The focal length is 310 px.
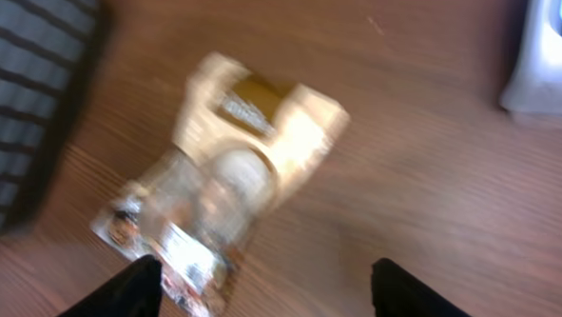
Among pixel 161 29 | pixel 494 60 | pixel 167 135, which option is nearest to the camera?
pixel 494 60

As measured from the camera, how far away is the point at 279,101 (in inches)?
11.11

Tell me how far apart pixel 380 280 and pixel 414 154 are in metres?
0.187

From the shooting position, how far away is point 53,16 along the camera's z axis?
320 mm

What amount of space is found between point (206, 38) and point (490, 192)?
12.17 inches

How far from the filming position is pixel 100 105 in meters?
0.387

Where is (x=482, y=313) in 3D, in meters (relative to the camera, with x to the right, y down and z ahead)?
(0.140, 0.108, 0.214)

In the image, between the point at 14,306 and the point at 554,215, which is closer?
the point at 554,215

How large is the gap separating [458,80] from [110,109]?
0.378 meters

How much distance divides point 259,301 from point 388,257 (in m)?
0.118

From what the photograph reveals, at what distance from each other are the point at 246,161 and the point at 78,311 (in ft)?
0.711

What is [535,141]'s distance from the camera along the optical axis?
22.2 cm

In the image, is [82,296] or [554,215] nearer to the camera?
[554,215]

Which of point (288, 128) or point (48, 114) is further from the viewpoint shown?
point (48, 114)

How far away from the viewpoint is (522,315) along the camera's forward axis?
0.679 ft

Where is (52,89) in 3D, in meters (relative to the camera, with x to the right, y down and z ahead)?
(-0.260, -0.078, 0.344)

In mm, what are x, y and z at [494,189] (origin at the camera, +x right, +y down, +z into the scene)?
(155, 23, 225)

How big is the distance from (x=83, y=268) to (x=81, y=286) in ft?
0.062

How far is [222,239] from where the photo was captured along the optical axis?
25.9 cm

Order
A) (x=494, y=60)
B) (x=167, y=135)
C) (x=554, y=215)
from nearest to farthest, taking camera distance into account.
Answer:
(x=554, y=215) < (x=494, y=60) < (x=167, y=135)

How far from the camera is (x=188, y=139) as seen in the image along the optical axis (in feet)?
0.972

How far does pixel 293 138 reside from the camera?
270 millimetres

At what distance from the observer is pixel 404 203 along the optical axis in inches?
9.64
